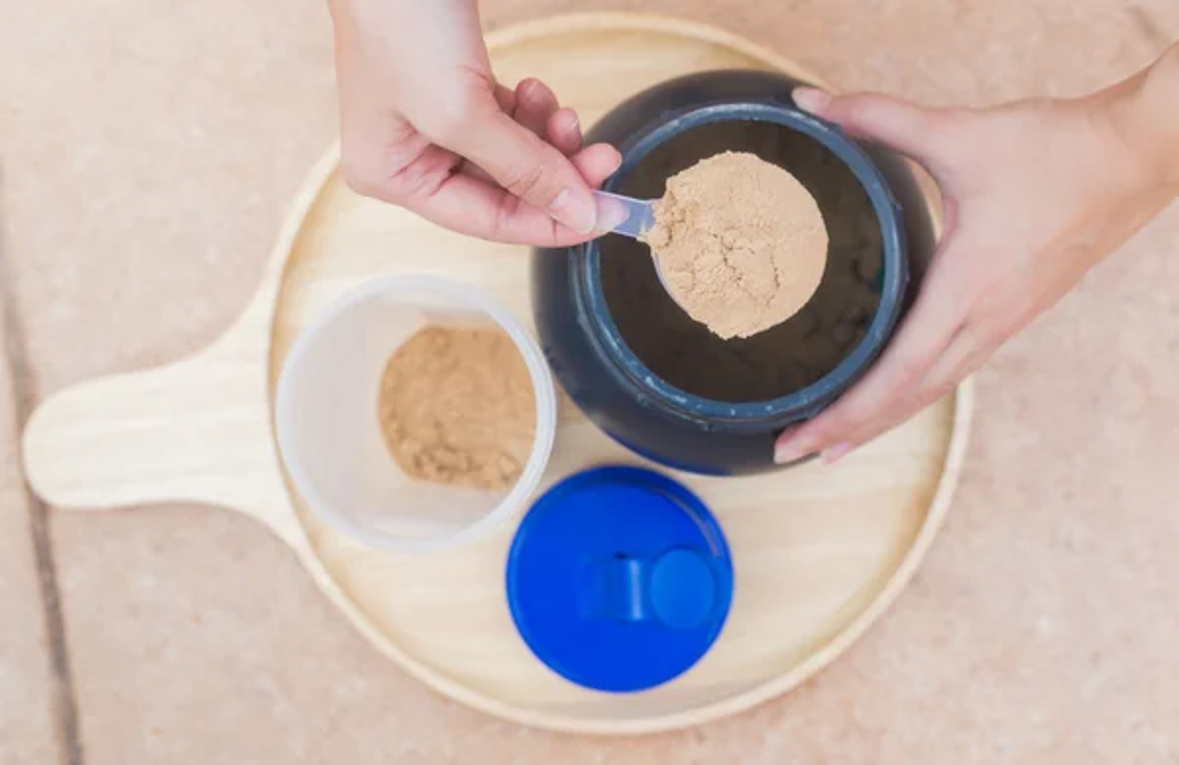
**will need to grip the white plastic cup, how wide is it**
About 11.1 cm.

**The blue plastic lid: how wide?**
About 9.5 cm.

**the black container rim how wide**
About 10.7 cm.

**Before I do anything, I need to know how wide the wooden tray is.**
About 29.3 cm.

